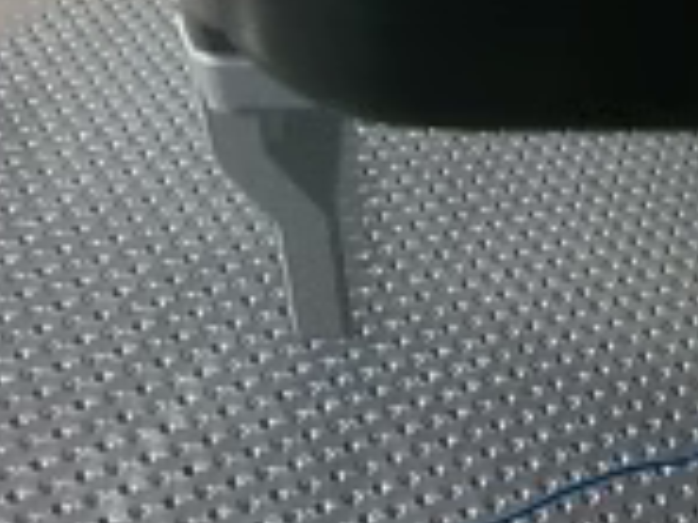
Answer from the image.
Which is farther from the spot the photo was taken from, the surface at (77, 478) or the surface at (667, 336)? The surface at (667, 336).
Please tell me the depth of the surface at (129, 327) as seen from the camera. 70.4 centimetres.
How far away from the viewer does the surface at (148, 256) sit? 75.1 centimetres.
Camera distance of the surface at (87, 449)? 63.6 centimetres.
